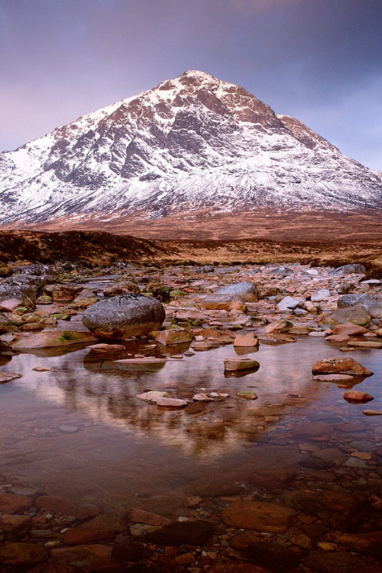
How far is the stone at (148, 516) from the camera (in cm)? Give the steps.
Edge pixels: (127, 513), (170, 522)
True size ≈ 34.9 cm
Size in the image = √((170 - 127)² + (522 - 513)²) = 44 px
Focal length ≈ 420 px
Distance from the camera = focal length × true size / size in the image = 420 × 34.9 / 44 = 333.1 cm
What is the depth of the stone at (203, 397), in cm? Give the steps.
Edge pixels: (192, 399), (213, 399)
True size ≈ 31.2 cm
Size in the image = 213 - 192 = 21 px
Distance from the camera = focal length × true size / size in the image = 420 × 31.2 / 21 = 624.0 cm
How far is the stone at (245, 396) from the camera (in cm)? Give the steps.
Edge pixels: (236, 394), (257, 397)
True size ≈ 32.5 cm
Size in the image = √((257 - 236)² + (397 - 394)²) = 21 px
Distance from the camera = focal length × true size / size in the image = 420 × 32.5 / 21 = 650.0 cm
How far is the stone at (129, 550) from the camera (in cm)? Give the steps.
Edge pixels: (111, 552), (146, 550)
True size ≈ 25.0 cm
Size in the image = √((146 - 111)² + (552 - 550)²) = 35 px
Distance from the camera = focal length × true size / size in the image = 420 × 25.0 / 35 = 300.0 cm
